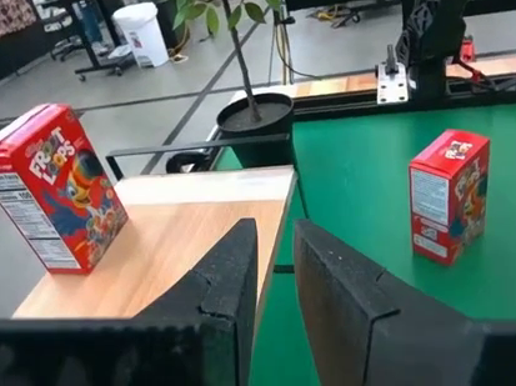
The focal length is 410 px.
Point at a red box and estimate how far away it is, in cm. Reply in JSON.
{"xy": [36, 165], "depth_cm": 28.8}
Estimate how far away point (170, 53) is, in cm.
430.0
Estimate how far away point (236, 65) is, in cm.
357.4
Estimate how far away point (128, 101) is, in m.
3.526
